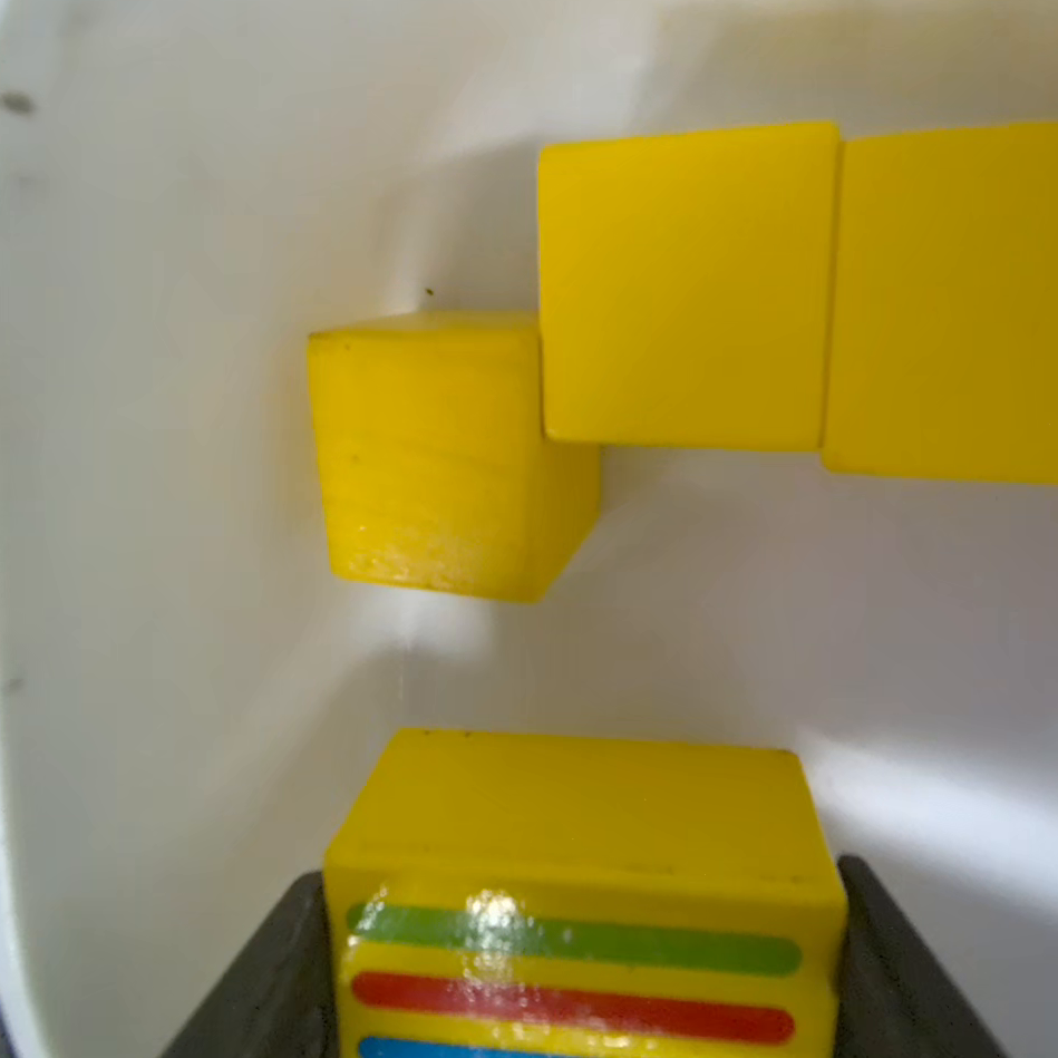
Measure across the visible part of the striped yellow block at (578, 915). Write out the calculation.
Actual size ≈ 5.5 cm
Edges: (327, 892), (841, 939)
Apparent size = √((841 − 327)² + (939 − 892)²) = 516 px
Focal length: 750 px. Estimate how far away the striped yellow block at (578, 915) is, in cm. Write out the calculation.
Depth = focal length × actual size / apparent size = 750 × 5.5 / 516 = 8.0 cm
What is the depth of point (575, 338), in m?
0.083
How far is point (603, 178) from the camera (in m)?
0.079
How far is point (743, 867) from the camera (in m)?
0.081
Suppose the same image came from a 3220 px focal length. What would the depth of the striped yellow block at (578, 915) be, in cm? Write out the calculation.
Depth = focal length × actual size / apparent size = 3220 × 5.5 / 516 = 34.3 cm
